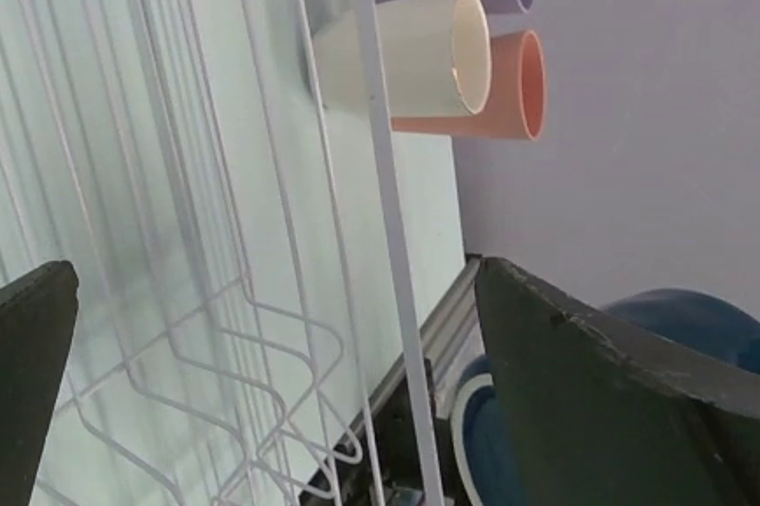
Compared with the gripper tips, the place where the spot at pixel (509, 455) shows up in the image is lower.
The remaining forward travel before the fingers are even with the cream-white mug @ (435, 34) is 26.0 cm.
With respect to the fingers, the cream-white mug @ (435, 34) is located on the right.
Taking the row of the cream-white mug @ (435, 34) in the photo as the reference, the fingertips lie below it.
